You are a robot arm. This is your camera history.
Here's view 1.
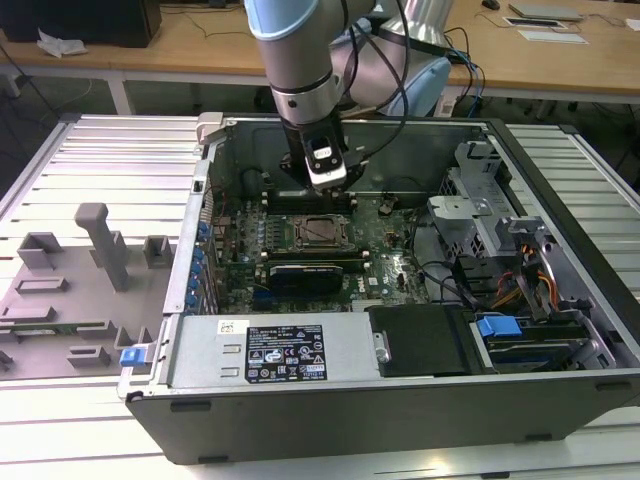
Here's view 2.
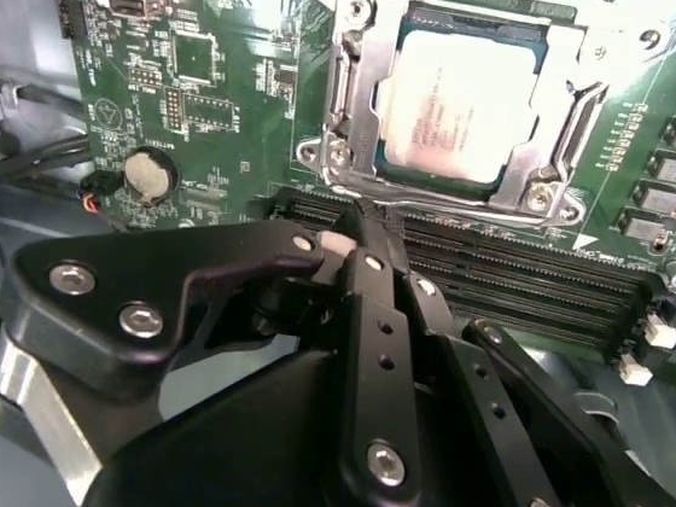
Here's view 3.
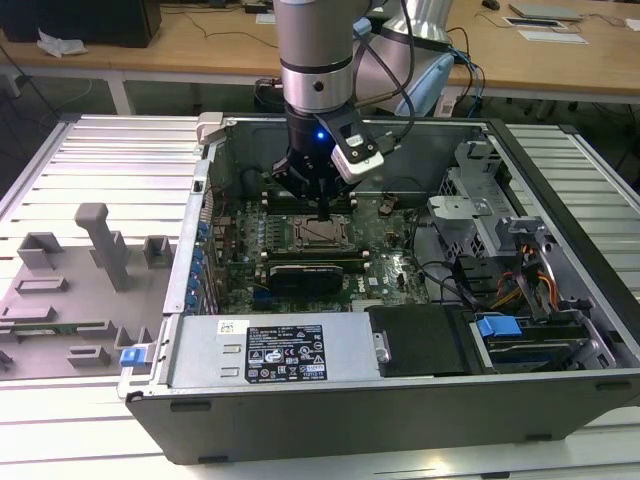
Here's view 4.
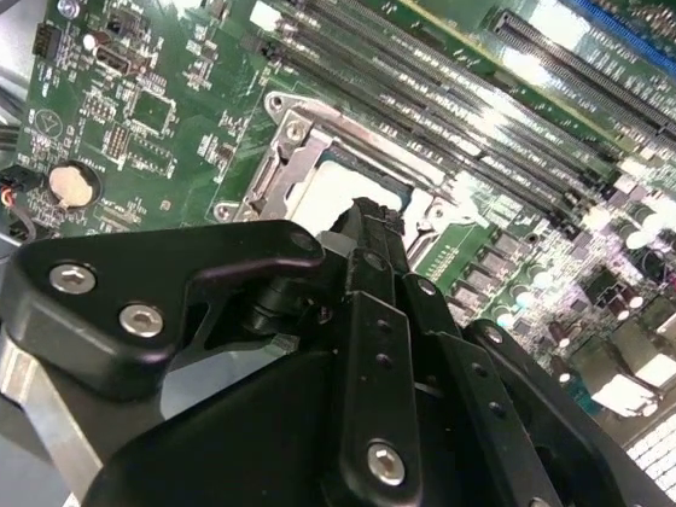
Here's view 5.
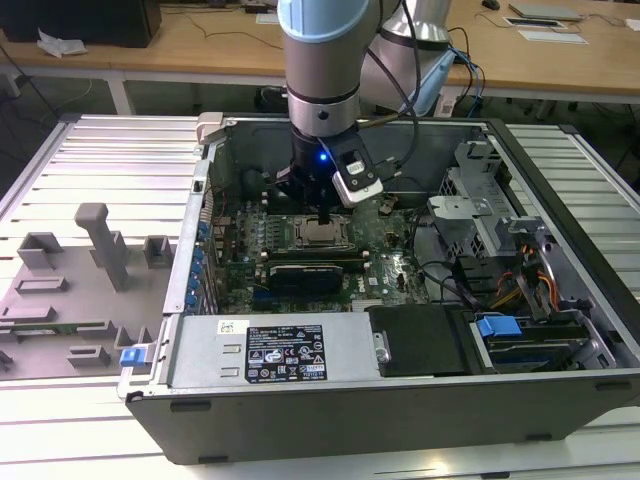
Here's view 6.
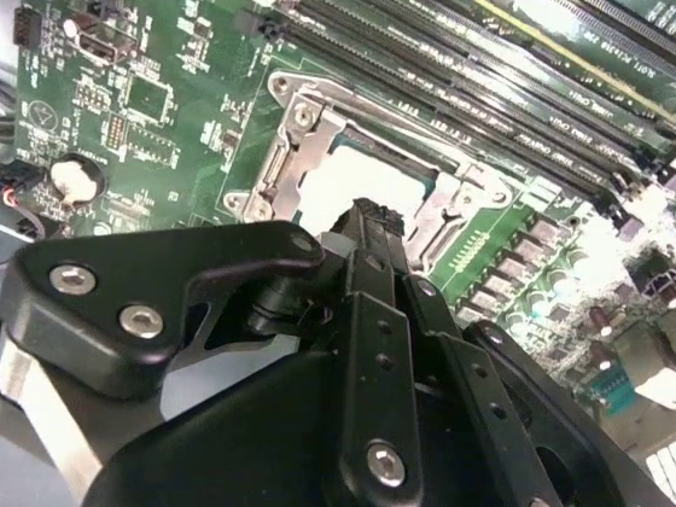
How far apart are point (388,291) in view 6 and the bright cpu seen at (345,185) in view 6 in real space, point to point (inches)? 3.2 in.
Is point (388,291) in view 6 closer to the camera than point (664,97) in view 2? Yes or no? Yes.
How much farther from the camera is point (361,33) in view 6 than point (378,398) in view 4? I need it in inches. 3.4 in.
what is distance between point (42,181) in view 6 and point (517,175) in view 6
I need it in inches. 8.0 in.
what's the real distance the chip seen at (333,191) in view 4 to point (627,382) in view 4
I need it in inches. 6.0 in.
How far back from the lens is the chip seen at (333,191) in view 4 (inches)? 8.0 in.
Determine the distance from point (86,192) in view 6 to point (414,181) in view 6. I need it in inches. 5.5 in.
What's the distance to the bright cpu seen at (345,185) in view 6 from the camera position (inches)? 7.3 in.
